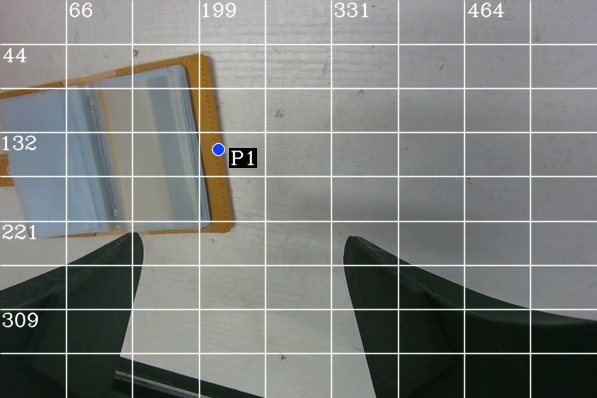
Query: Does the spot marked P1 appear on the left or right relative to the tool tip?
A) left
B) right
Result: A
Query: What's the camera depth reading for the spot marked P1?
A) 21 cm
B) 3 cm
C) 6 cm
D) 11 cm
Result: A
